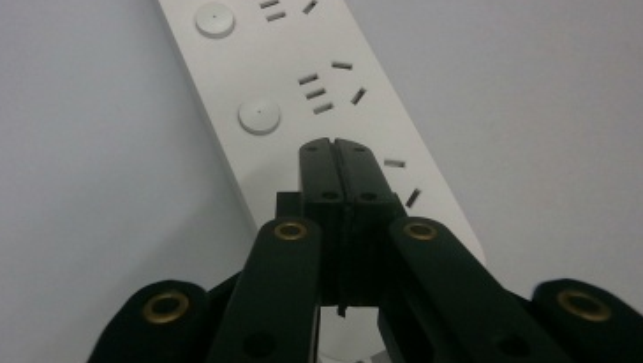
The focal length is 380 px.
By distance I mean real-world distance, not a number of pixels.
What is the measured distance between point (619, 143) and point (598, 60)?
46 mm

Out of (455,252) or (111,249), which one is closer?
(455,252)

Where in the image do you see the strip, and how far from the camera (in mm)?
[310,90], 140 mm

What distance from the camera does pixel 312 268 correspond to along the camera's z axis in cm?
6.3

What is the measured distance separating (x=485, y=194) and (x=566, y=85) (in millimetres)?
76

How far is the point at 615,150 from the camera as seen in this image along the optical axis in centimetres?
18.7

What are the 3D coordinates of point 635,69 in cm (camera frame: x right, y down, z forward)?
(16.0, -5.7, 20.3)

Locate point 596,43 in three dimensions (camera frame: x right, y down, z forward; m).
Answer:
(0.143, -0.072, 0.205)

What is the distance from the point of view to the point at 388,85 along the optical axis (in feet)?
0.476

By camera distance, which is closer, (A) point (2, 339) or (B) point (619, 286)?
(A) point (2, 339)

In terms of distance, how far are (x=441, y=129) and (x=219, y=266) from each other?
0.115 meters

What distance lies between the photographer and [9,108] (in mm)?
154

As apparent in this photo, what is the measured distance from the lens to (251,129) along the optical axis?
0.131 m

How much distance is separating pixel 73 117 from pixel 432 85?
0.161m

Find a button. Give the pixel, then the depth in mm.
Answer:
[258, 115], 133 mm

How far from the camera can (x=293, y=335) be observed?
0.052 m

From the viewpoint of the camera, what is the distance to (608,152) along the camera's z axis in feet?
0.610

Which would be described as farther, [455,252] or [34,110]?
[34,110]

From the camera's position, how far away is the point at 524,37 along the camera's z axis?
7.87 inches
